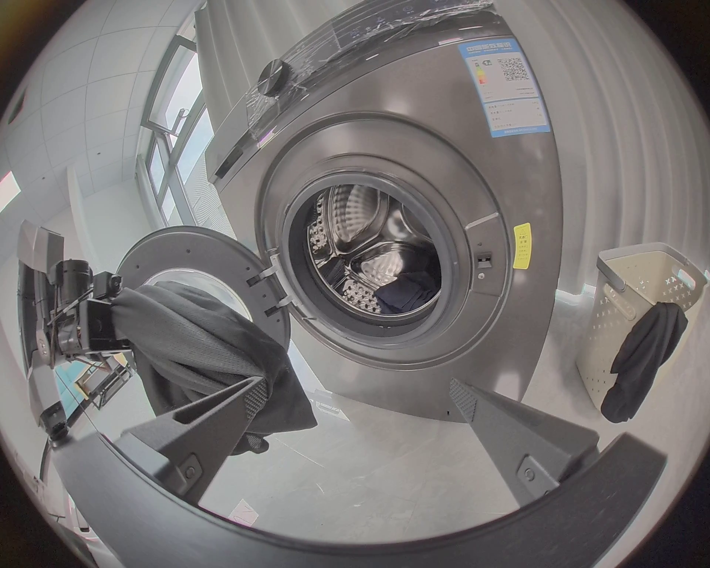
Input: By what amount is the spot at pixel (430,422) deeper than the spot at pixel (279,202)? Measure in cm.
Output: 11.8
Input: Do you have the drum in sight? Answer yes or no.
Output: Yes
